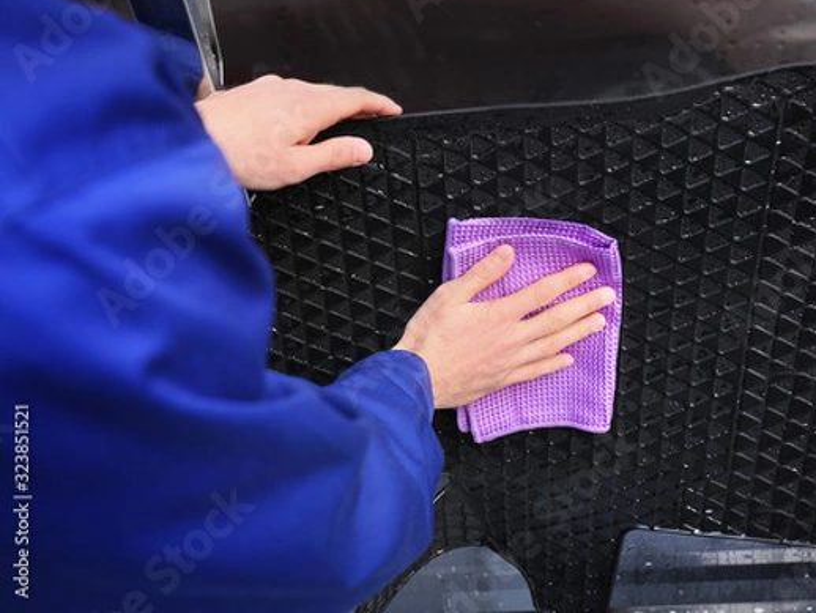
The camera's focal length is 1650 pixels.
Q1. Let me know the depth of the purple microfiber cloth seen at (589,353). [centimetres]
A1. 135 cm

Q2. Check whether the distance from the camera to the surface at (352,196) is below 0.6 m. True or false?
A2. false

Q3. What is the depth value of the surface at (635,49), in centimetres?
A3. 119 cm

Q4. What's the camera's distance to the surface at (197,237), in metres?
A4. 0.92 m

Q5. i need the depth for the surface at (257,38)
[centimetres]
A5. 122 cm

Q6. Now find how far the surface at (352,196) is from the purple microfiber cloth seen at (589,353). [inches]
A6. 9 in

